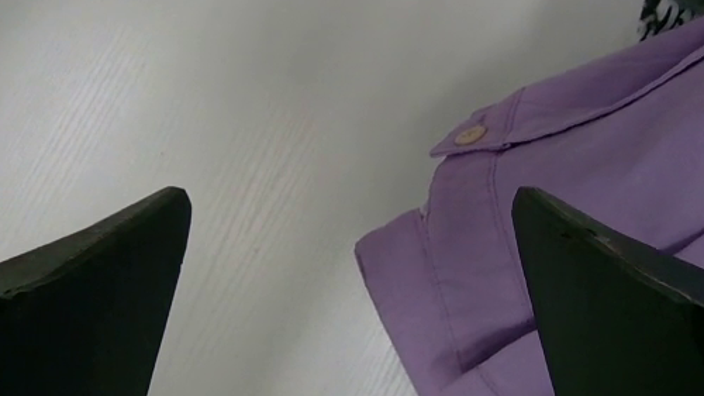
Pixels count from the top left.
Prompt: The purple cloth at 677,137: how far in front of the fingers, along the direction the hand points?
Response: 3.7 centimeters

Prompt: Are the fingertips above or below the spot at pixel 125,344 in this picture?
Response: above

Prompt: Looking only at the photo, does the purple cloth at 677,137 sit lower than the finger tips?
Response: no

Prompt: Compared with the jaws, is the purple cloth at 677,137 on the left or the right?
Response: right

